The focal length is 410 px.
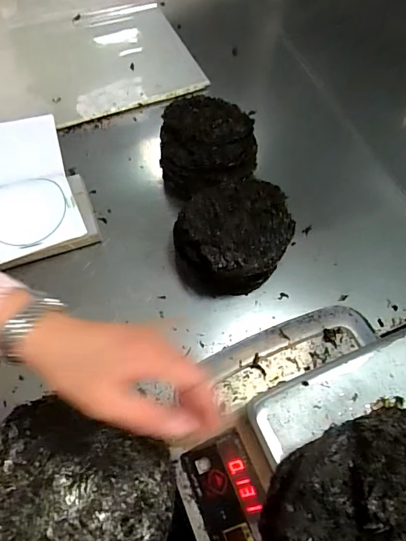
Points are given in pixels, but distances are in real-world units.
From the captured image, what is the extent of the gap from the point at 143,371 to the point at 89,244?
1.842ft

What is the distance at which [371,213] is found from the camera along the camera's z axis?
83.4 centimetres

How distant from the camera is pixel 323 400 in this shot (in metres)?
0.411

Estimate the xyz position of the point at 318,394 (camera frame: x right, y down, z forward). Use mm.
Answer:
(118, 126, 413)

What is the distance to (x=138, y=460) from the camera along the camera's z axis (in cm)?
41.9

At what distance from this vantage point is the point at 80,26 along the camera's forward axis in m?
1.097

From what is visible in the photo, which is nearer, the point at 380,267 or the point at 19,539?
the point at 19,539

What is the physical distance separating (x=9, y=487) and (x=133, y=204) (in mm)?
600

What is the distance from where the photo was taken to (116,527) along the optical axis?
38.2cm

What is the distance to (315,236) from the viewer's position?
840 mm

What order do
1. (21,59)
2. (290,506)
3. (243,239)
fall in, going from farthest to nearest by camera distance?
(21,59) → (243,239) → (290,506)

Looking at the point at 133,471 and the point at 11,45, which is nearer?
the point at 133,471

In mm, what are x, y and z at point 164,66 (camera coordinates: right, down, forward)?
(-101, -535, 1061)

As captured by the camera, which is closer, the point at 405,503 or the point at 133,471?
the point at 405,503

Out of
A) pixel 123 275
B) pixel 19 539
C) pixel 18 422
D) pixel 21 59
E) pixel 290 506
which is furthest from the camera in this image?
pixel 21 59

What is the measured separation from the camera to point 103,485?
399mm

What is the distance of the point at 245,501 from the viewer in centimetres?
41.2

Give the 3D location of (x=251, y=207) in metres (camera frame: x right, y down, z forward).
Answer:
(0.089, -0.117, 0.750)

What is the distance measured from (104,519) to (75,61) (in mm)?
1089

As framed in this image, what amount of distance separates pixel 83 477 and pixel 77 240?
1.562 ft

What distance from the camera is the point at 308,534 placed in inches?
11.26

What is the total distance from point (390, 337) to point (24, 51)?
111.8cm

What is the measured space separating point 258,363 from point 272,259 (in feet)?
0.743
